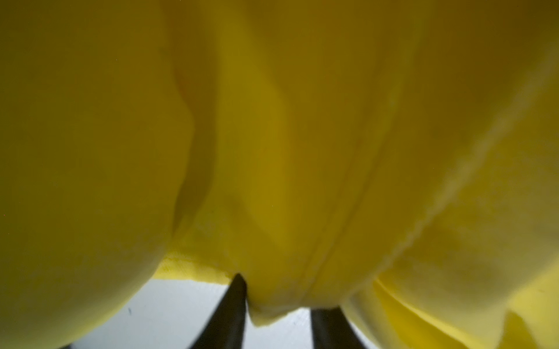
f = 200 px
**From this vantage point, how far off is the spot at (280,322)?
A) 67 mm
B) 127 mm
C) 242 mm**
B)

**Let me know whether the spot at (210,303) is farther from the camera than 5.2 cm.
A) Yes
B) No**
A)

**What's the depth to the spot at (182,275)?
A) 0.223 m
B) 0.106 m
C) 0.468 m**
B)

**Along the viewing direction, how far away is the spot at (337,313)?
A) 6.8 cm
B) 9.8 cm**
A)

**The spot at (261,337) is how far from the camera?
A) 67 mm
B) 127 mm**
B)

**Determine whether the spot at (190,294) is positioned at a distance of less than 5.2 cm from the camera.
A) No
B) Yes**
A)

